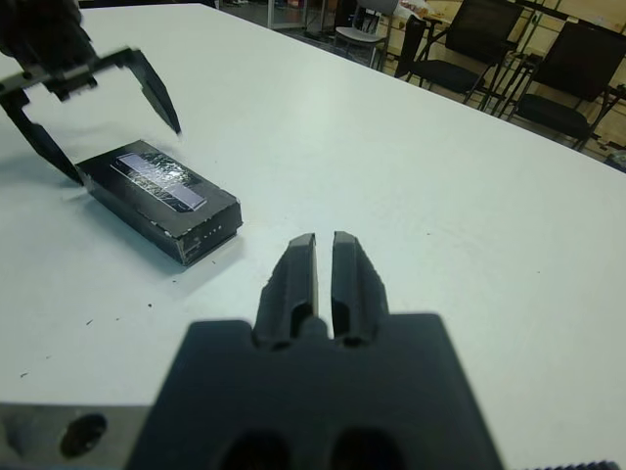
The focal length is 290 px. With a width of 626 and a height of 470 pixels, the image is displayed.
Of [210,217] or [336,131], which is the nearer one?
[210,217]

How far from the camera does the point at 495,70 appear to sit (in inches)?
91.39

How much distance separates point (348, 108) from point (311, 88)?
0.260 ft

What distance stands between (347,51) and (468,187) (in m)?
2.99

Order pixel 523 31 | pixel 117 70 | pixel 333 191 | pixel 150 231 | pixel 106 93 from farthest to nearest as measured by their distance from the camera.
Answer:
pixel 523 31 → pixel 117 70 → pixel 106 93 → pixel 333 191 → pixel 150 231

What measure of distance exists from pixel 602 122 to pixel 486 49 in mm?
1117

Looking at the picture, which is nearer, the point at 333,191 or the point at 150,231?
the point at 150,231

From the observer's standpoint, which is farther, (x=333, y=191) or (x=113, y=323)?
(x=333, y=191)

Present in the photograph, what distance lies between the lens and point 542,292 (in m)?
0.24

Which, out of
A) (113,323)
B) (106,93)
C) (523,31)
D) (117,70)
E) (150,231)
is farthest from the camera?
(523,31)

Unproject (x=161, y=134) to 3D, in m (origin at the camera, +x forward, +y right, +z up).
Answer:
(0.310, -0.173, 0.125)

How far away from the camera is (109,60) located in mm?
238

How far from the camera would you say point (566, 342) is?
21.2cm

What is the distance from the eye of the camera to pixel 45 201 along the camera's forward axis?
219mm

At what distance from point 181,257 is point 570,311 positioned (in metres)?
0.30

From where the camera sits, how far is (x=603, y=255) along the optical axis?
0.29 metres

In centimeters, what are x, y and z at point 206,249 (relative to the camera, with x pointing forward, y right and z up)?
(21.0, -8.4, 0.2)

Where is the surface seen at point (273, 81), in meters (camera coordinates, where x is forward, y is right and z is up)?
(0.465, -0.080, 0.272)

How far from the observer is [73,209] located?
21.8 centimetres

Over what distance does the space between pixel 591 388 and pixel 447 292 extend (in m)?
0.11

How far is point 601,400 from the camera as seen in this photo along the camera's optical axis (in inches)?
7.22

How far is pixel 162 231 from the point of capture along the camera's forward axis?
18.5 cm

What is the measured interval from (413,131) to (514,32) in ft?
9.26
